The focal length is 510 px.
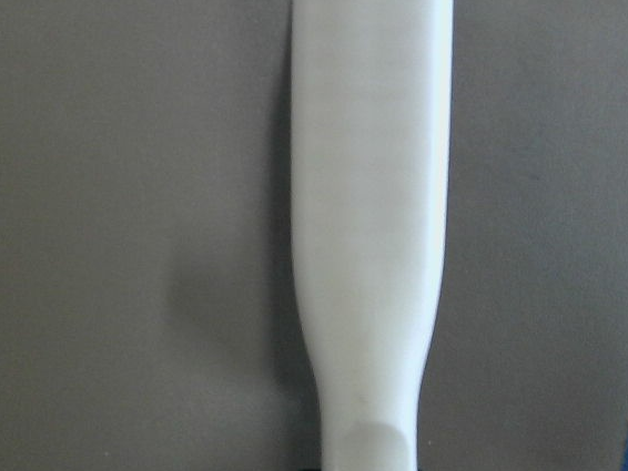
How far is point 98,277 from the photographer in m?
0.201

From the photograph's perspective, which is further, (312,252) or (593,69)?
(593,69)

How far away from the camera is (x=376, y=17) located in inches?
6.04

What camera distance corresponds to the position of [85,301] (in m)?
0.201

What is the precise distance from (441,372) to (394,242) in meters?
0.079

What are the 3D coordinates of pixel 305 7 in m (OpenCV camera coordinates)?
(-0.003, -0.073, 0.162)

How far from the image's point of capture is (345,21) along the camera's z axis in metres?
0.155

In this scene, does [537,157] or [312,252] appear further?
[537,157]

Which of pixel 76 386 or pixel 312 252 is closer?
pixel 312 252

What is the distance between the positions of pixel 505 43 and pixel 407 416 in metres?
0.144

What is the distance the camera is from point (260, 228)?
0.658 ft

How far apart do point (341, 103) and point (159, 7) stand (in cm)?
9.4

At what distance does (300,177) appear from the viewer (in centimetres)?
15.9

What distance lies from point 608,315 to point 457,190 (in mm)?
78

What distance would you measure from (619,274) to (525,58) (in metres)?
0.093

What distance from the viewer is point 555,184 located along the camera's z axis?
0.200m

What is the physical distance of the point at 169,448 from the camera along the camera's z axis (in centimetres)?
20.3

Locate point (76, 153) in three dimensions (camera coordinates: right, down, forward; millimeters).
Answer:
(-92, -32, 199)

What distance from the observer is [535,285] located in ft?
0.661

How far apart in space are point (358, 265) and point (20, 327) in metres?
0.141

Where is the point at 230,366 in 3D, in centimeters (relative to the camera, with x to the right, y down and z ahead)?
(-3.3, 5.1, 20.2)
